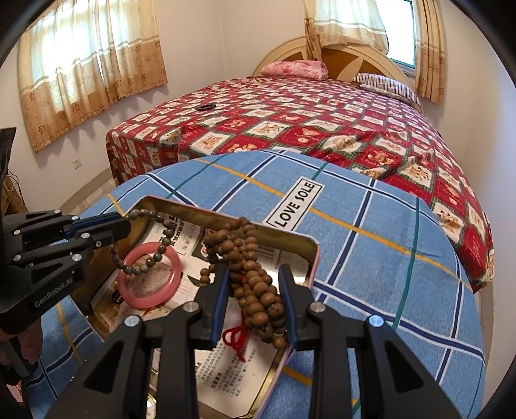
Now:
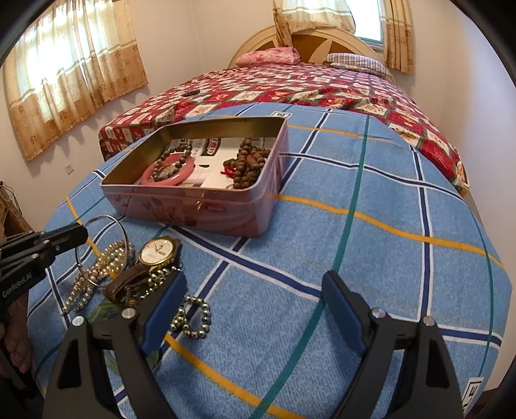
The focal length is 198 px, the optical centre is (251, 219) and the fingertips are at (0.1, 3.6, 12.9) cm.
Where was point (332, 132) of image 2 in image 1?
[374, 240]
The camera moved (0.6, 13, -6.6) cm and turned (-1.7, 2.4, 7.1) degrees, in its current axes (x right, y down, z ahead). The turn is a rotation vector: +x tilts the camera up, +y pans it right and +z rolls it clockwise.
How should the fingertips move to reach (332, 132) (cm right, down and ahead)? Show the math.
In image 1: (374, 240)
Lens distortion: too large to triangulate
Depth by eye ≈ 25.4 cm
Right of the camera ≈ 12.0 cm
Down from the camera ≈ -12.9 cm
From the fingertips = (right, down, depth) − fingertips = (12.0, -12.9, 25.4) − (0.1, 3.6, 12.9) = (11.9, -16.5, 12.5) cm
Between the fingers? no
